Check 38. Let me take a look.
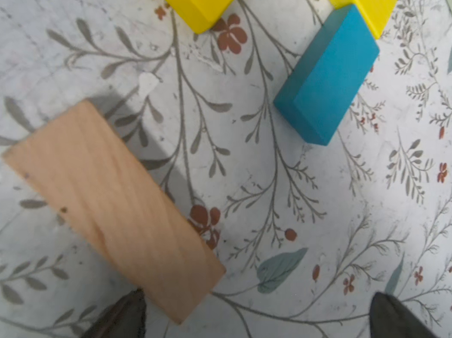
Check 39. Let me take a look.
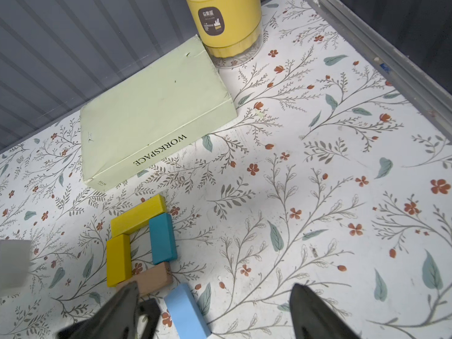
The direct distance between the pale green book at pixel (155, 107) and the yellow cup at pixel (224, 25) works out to 6.4 inches.
